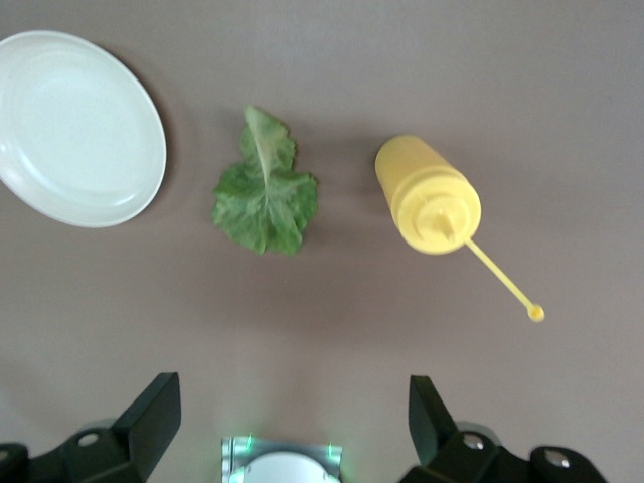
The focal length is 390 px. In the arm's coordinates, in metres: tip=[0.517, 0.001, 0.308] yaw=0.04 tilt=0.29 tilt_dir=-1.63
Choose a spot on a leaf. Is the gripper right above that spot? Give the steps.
Leaf: at (265, 208)
Where the gripper would land: (318, 189)
Error right in the picture ≈ -0.061 m
Error up in the picture ≈ -0.019 m
Picture right, in the arm's axes = (cos(yaw), sin(yaw)) = (cos(0.04), sin(0.04)) = (0.999, 0.040)
Picture up, in the arm's axes = (-sin(yaw), cos(yaw)) = (-0.040, 0.999)
Move = error right · picture right + error up · picture up = -0.061 · (0.999, 0.040) + (-0.019) · (-0.040, 0.999) = (-0.060, -0.021) m
Goal = tip + move = (0.517, 0.001) + (-0.060, -0.021) = (0.457, -0.020) m
Distance to move = √((-0.060)² + (-0.021)²) = 0.064 m
Lined up (within 0.02 m)? 0.064 ≥ 0.02, so no
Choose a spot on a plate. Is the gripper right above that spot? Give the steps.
Plate: at (84, 140)
Where the gripper would land: (318, 189)
Error right in the picture ≈ -0.258 m
Error up in the picture ≈ 0.058 m
Picture right, in the arm's axes = (cos(yaw), sin(yaw)) = (cos(0.04), sin(0.04)) = (0.999, 0.040)
Picture up, in the arm's axes = (-sin(yaw), cos(yaw)) = (-0.040, 0.999)
Move = error right · picture right + error up · picture up = -0.258 · (0.999, 0.040) + 0.058 · (-0.040, 0.999) = (-0.260, 0.048) m
Goal = tip + move = (0.517, 0.001) + (-0.260, 0.048) = (0.257, 0.049) m
Distance to move = √((-0.260)² + 0.048²) = 0.264 m
Lined up (within 0.02 m)? 0.264 ≥ 0.02, so no
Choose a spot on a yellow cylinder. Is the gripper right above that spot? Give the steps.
Yellow cylinder: at (435, 205)
Where the gripper would land: (318, 189)
Error right in the picture ≈ 0.088 m
Error up in the picture ≈ 0.033 m, after correcting for the viewing angle (in raw pixels, the point is below the landing spot)
Picture right, in the arm's axes = (cos(yaw), sin(yaw)) = (cos(0.04), sin(0.04)) = (0.999, 0.040)
Picture up, in the arm's axes = (-sin(yaw), cos(yaw)) = (-0.040, 0.999)
Move = error right · picture right + error up · picture up = 0.088 · (0.999, 0.040) + 0.033 · (-0.040, 0.999) = (0.087, 0.036) m
Goal = tip + move = (0.517, 0.001) + (0.087, 0.036) = (0.604, 0.037) m
Distance to move = √(0.087² + 0.036²) = 0.094 m
Lined up (within 0.02 m)? 0.094 ≥ 0.02, so no
